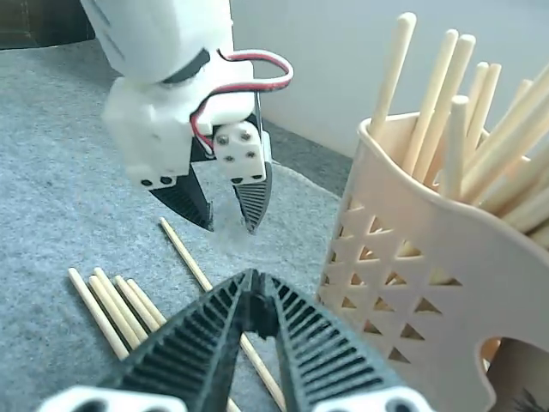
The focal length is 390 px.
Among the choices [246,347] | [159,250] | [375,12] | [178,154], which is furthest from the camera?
[375,12]

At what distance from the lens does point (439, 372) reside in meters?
0.15

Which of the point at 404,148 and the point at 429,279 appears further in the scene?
the point at 404,148

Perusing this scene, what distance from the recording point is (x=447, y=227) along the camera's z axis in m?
0.13

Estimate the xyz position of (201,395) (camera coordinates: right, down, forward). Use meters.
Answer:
(-0.016, 0.037, 0.076)

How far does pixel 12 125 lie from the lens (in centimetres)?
40.3

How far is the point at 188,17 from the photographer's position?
130 mm

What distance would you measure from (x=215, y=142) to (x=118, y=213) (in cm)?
19.5

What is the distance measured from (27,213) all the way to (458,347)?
31.4cm

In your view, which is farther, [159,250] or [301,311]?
[159,250]

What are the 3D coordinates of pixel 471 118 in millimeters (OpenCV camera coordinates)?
(88, -41, 181)

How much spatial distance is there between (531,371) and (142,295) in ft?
0.72

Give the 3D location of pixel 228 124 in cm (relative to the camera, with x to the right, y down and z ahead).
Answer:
(-2.3, -3.4, 16.2)

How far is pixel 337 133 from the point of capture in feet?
1.64

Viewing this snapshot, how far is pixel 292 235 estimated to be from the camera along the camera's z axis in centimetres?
34.6

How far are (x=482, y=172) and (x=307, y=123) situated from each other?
0.41 m

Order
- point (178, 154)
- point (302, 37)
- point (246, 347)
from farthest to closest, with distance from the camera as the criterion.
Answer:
point (302, 37), point (246, 347), point (178, 154)

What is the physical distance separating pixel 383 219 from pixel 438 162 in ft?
0.16

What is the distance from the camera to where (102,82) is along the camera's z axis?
539 mm

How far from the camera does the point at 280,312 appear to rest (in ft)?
0.35

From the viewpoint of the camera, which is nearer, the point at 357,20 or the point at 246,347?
the point at 246,347

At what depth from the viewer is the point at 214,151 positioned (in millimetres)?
169

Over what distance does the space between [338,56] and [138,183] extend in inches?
13.68
